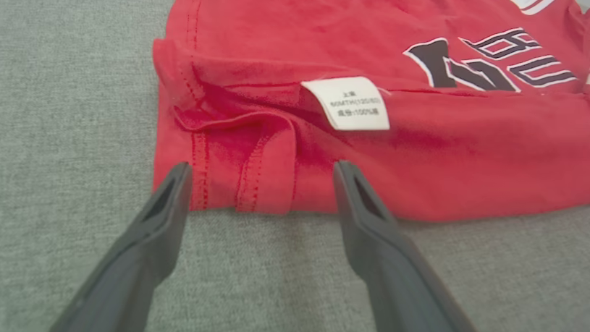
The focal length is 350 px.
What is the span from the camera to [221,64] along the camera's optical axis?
134 millimetres

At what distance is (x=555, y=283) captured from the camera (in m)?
0.162

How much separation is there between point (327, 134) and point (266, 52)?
2.78 inches

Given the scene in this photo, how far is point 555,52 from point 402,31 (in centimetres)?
13.0

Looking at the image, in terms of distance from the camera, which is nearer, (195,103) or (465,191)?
(195,103)

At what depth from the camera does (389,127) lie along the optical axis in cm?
14.9

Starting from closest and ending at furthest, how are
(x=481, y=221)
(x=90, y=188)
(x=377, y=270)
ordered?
(x=377, y=270), (x=90, y=188), (x=481, y=221)

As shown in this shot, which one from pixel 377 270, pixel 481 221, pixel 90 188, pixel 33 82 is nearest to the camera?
pixel 377 270

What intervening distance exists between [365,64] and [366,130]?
2.90 inches

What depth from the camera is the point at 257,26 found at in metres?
0.203

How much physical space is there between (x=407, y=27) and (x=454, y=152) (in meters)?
0.126

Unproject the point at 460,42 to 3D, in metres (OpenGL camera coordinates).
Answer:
(0.119, 0.090, -0.264)

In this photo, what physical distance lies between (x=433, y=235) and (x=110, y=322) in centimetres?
13.9

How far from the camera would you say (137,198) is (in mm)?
127

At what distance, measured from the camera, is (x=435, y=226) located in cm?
16.6

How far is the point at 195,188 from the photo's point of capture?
0.427ft

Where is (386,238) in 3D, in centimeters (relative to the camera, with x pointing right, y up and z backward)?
(2.1, -1.6, -8.2)

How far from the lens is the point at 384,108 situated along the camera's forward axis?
140 mm

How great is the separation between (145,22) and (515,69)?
249 mm

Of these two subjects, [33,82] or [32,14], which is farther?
[32,14]

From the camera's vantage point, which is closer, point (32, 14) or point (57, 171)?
point (57, 171)

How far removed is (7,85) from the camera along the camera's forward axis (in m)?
0.143

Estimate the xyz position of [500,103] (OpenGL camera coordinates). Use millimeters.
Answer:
(98, 30, -176)
